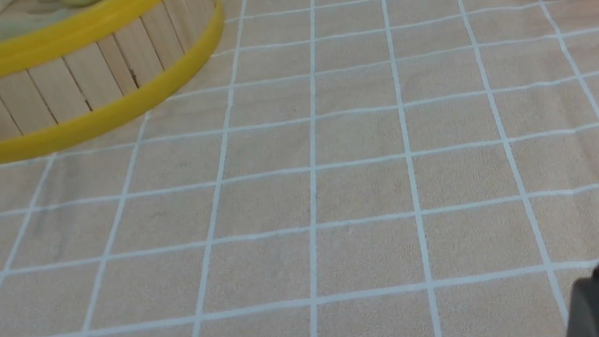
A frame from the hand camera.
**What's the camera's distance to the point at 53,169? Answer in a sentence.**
The camera is 375 millimeters from the point at 53,169.

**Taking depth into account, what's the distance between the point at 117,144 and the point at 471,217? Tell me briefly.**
204 millimeters or so.

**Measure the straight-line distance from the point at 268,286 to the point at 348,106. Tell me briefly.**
Close to 123 millimeters.

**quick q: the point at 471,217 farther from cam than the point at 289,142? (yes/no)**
No

